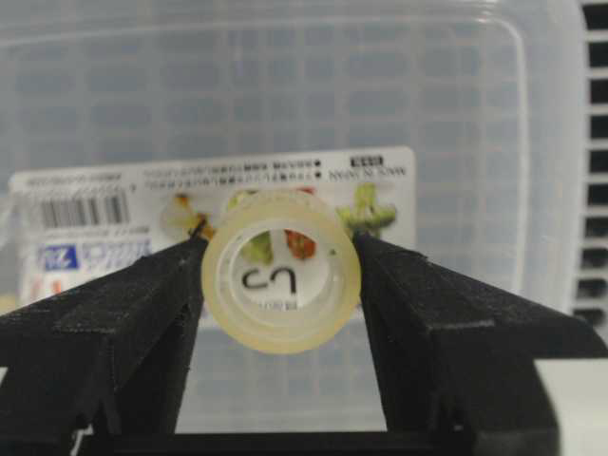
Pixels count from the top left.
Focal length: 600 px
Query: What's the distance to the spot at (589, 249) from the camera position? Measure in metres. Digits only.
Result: 0.175
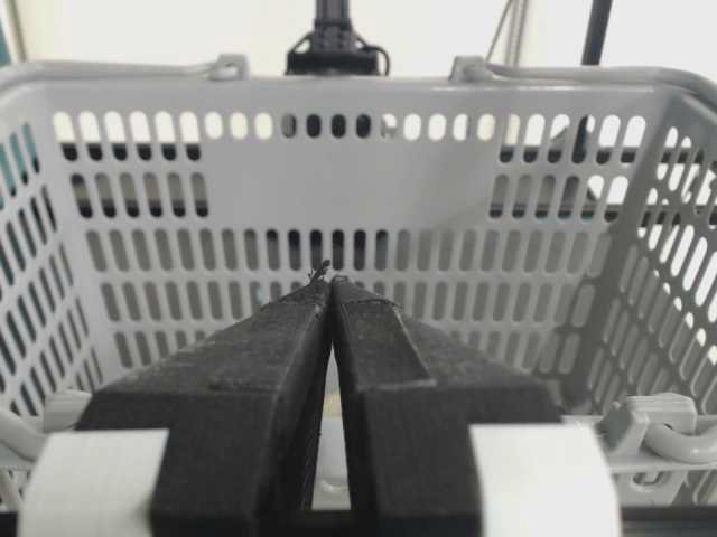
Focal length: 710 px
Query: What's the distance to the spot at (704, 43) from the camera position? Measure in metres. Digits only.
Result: 1.142
